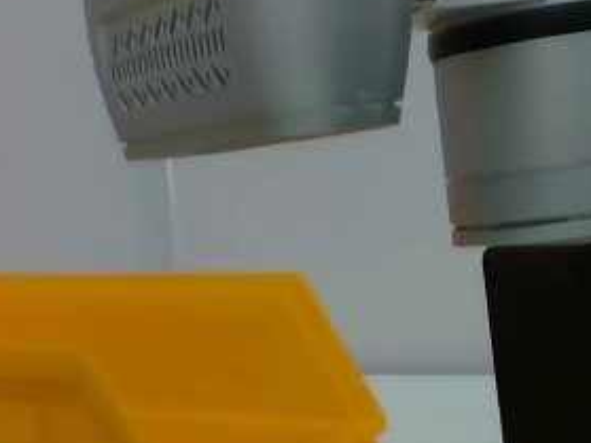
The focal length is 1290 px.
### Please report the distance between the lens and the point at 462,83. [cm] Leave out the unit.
25.9

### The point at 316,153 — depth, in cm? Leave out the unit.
86.7

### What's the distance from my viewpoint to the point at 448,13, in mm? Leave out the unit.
256

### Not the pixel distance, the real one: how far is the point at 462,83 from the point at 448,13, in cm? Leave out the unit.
1.4

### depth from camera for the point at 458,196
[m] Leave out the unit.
0.266

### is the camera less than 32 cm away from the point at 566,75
yep

